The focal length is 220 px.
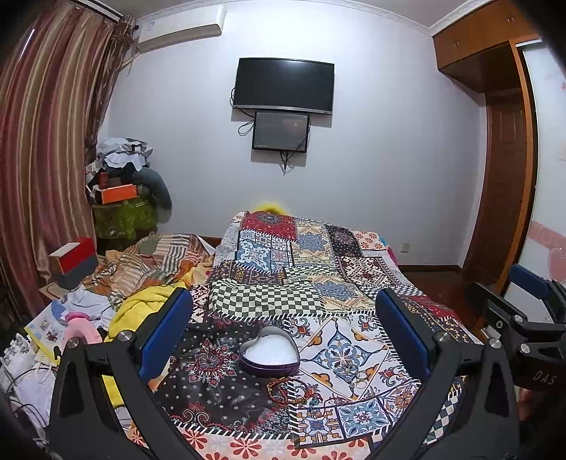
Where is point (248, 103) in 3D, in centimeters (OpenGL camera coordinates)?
(-25.8, 91.3, -139.7)

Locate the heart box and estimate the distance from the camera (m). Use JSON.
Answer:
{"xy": [270, 350], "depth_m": 0.329}

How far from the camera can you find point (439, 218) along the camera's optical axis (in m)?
1.717

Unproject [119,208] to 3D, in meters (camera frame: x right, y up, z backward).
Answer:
(-1.176, 0.141, -1.220)

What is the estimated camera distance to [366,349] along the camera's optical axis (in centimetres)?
35.5

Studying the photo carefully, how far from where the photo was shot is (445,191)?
5.362ft

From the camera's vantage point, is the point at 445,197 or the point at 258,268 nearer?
the point at 258,268

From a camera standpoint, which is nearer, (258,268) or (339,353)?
(339,353)

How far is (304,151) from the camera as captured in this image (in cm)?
151.0

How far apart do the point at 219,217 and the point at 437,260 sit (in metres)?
2.191

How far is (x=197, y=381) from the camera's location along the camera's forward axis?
0.255 m

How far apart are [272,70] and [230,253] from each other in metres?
1.390

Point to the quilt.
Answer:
[318,283]

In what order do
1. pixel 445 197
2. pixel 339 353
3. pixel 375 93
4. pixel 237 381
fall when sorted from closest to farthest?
pixel 237 381 → pixel 339 353 → pixel 375 93 → pixel 445 197

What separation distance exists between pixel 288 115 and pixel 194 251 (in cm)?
111.6

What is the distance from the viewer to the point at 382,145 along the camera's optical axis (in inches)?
60.46

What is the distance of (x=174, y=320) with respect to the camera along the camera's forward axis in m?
0.083

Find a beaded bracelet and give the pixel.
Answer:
(288, 387)

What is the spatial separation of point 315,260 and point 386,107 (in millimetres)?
1455

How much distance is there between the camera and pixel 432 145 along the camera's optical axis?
1.509m
